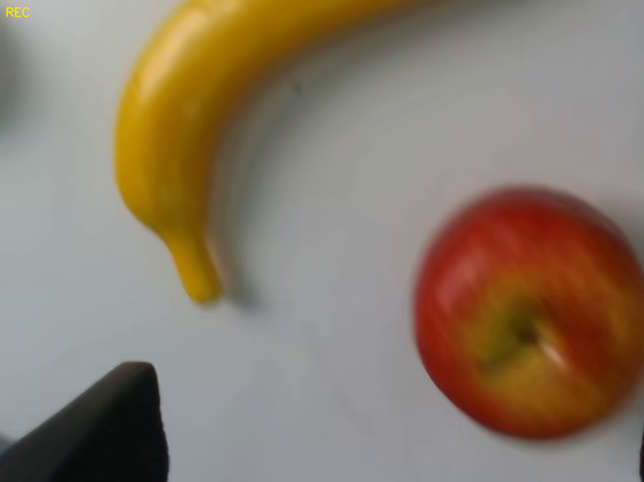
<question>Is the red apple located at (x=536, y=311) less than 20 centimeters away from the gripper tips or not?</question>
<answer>Yes</answer>
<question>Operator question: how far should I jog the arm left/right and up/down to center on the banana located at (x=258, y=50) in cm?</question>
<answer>4.7 centimeters left and 2.7 centimeters up.</answer>
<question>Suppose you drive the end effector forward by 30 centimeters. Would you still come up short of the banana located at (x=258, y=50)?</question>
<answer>No</answer>
